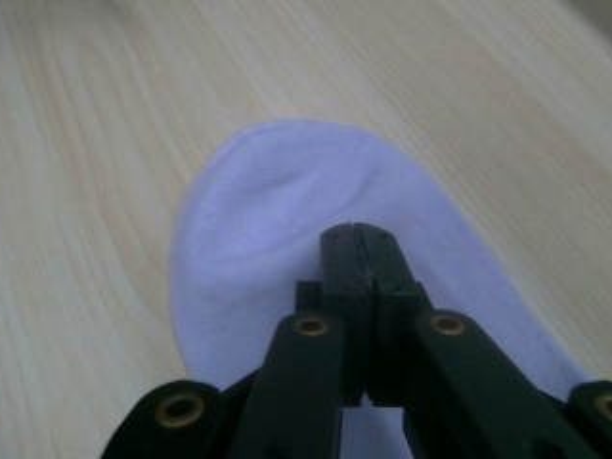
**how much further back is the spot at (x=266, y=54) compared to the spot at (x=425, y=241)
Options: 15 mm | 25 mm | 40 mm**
40 mm

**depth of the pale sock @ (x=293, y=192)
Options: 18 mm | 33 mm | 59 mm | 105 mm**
105 mm

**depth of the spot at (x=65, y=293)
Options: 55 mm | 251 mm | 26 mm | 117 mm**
117 mm

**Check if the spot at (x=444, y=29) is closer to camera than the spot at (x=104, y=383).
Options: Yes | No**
No

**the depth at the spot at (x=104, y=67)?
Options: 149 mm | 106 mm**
149 mm

